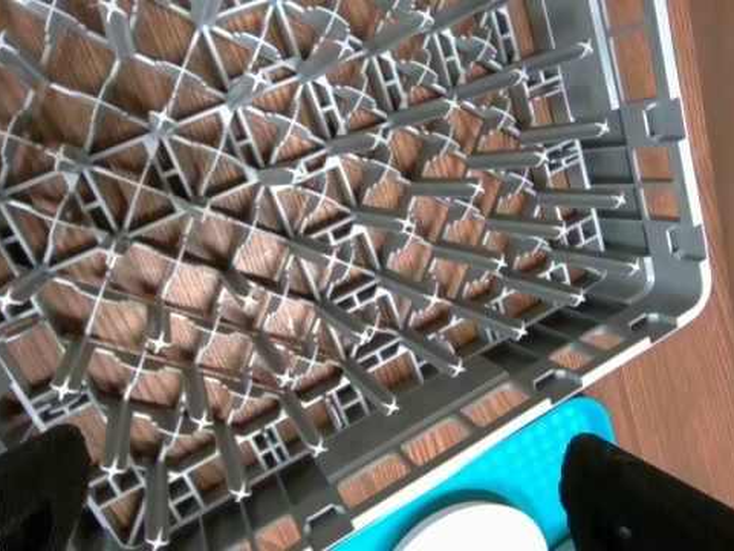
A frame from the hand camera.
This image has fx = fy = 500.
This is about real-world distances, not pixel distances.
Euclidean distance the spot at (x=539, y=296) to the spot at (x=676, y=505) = 14.9 in
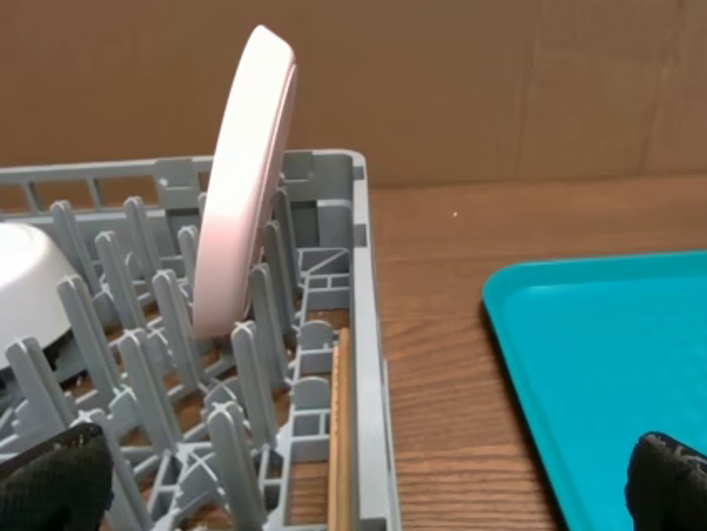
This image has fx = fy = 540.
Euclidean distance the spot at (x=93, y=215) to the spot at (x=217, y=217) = 10.0 in
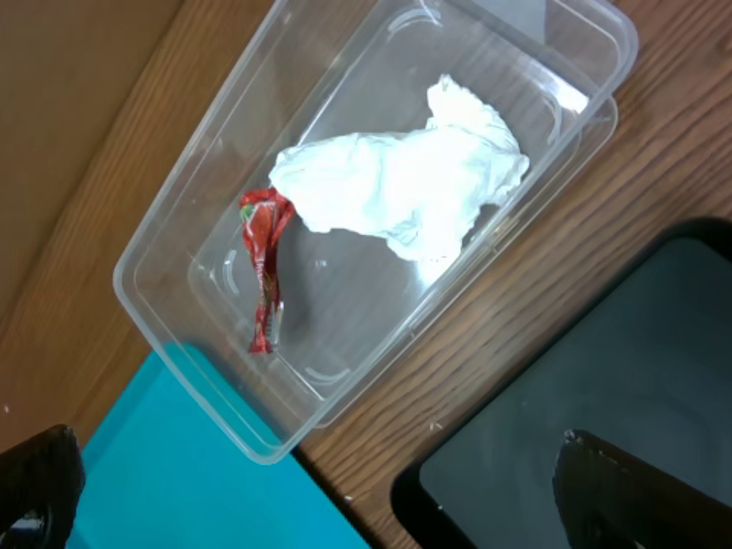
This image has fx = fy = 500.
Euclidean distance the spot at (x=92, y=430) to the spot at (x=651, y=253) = 21.5 in
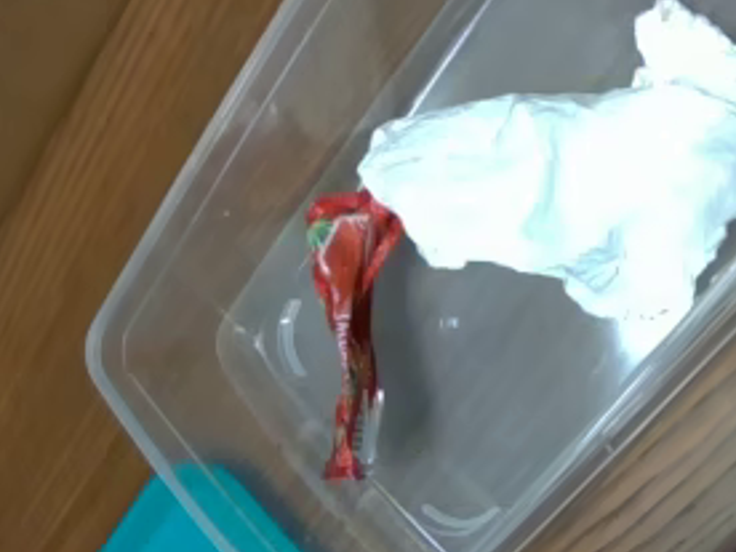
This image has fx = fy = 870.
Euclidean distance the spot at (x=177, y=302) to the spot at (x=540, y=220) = 6.5 in
